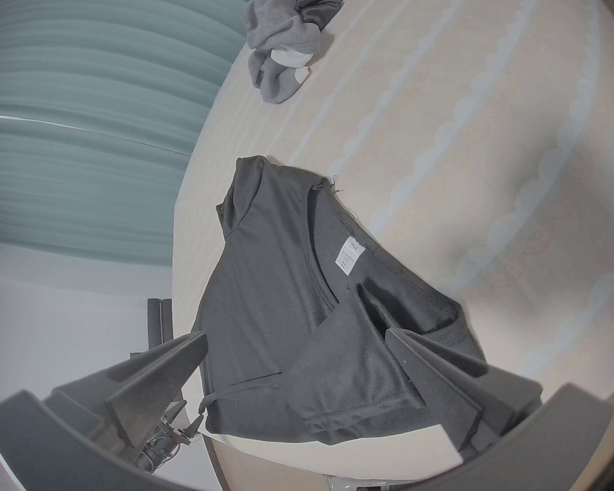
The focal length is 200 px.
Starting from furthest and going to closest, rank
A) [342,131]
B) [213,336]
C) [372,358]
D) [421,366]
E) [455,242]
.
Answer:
[213,336], [342,131], [372,358], [455,242], [421,366]

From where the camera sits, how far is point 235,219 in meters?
0.36

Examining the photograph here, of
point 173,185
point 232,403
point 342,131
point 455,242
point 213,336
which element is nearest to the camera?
point 455,242

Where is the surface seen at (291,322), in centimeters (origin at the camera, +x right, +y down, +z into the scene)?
(-1.8, 9.3, 22.8)

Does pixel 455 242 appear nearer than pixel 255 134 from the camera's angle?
Yes

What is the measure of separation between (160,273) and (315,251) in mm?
2710

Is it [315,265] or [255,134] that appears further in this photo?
[255,134]

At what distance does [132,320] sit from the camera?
5.373 feet

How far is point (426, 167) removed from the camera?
13.8 cm

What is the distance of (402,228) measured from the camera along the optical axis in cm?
15.2

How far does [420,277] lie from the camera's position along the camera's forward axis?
138 mm

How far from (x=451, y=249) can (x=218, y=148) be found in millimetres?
709

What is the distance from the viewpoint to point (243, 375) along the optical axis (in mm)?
306

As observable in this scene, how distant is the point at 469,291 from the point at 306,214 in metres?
0.17

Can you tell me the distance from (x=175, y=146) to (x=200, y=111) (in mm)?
349

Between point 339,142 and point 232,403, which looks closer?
point 339,142

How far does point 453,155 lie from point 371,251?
0.334ft

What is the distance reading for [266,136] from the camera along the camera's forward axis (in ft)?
1.07

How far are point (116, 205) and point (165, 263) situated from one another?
1.05 meters

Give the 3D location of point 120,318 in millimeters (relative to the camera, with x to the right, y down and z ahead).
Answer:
(-2048, 841, 1552)

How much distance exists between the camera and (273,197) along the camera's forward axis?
0.886ft

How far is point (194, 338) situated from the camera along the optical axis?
0.08m

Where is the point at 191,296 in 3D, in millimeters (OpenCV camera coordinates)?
(-419, 190, 638)
